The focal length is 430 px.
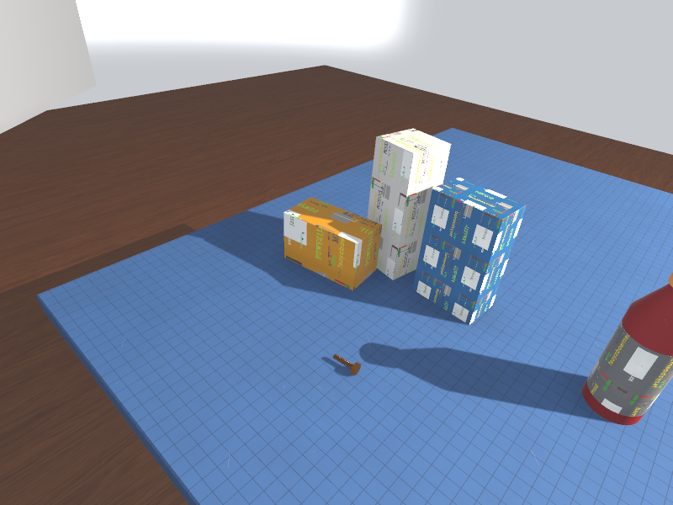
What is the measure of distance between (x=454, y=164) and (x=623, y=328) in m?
0.662

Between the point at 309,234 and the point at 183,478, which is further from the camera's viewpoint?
the point at 309,234

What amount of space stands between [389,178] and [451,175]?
440 millimetres

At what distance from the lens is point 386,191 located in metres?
0.589

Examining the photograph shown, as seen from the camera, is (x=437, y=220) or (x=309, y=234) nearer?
(x=437, y=220)

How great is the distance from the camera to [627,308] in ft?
2.023

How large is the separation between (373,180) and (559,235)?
0.397 m

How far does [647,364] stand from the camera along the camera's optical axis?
0.410m

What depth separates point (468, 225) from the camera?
0.514 metres

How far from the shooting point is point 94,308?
55.6 centimetres

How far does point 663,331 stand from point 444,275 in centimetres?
23.9

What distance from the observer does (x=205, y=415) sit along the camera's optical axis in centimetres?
43.8

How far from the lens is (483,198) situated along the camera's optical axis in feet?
1.707

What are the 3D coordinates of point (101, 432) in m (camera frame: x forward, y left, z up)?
(1.405, 0.767, -0.586)

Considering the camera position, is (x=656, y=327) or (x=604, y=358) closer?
(x=656, y=327)

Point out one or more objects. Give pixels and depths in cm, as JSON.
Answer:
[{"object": "bolt", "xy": [352, 367], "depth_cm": 48.4}, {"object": "box", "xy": [404, 194], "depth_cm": 56.3}]

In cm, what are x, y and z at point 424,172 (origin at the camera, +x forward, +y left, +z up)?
(55.9, -11.4, 10.3)

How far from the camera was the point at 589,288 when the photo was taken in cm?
65.1
